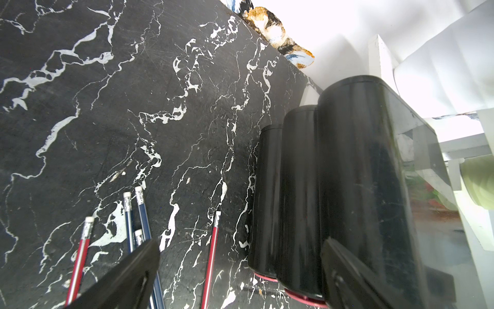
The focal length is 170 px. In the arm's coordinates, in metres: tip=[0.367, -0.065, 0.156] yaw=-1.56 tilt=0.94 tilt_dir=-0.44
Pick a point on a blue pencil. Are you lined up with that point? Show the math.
Blue pencil: at (148, 231)
Where the gripper would land if it went straight down: (181, 231)
Gap right in the image ≈ -0.037 m
Gap up in the image ≈ 0.001 m
Image right, in the arm's axes = (cos(yaw), sin(yaw)) = (cos(-1.56), sin(-1.56)) = (0.011, -1.000)
Image up, in the arm's axes = (-sin(yaw), cos(yaw)) = (1.000, 0.011)
Move = gap right × image right + gap up × image up = -0.037 × (0.011, -1.000) + 0.001 × (1.000, 0.011) = (0.001, 0.037) m
Target = tip + move = (0.367, -0.065) + (0.001, 0.037) = (0.368, -0.028) m
Distance to move = √(0.001² + 0.037²) = 0.037 m
Lined up (within 0.02 m)? 0.037 ≥ 0.02, so no
